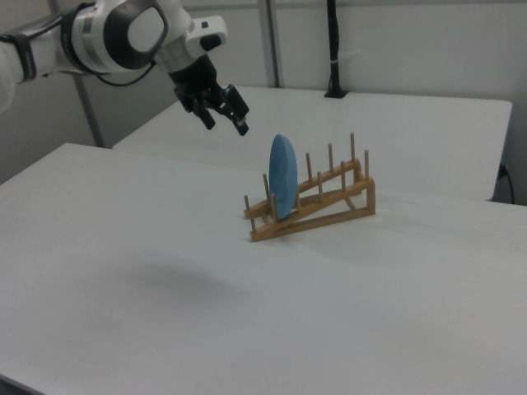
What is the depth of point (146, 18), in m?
0.705
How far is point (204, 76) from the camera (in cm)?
84.1
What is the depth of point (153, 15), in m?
0.716
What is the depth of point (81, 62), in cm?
74.0
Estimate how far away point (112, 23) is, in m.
0.682
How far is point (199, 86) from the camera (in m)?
0.846
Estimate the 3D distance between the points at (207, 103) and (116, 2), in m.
0.239
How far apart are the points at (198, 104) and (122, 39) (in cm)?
24.0
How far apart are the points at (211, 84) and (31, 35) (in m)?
0.283
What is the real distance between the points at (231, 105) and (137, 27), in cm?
21.6
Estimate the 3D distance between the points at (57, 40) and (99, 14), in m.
0.091
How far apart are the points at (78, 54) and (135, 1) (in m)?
0.115
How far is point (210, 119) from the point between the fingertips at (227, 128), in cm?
4.5
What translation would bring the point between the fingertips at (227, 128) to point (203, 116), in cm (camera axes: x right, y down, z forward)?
-4.6, -2.5, 0.6
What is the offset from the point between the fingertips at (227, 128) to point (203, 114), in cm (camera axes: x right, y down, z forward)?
-4.6, -2.8, 0.5
